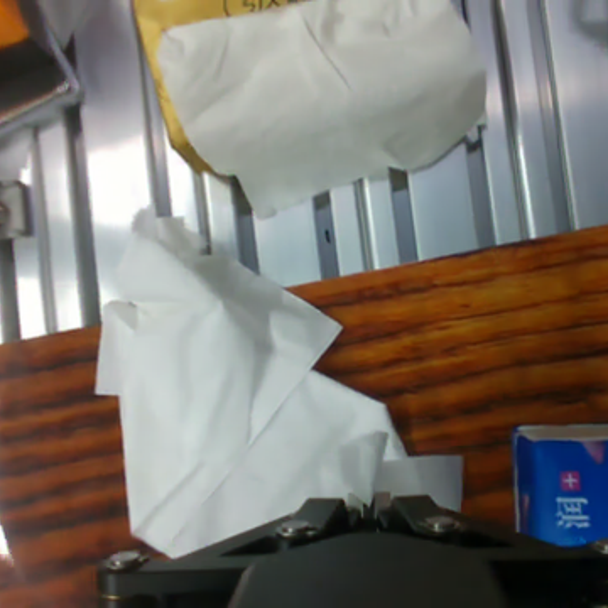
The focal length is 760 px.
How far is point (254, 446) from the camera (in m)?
0.359
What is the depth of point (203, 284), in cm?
33.8
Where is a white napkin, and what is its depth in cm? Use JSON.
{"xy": [326, 90], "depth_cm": 32.5}
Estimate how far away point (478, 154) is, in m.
0.381
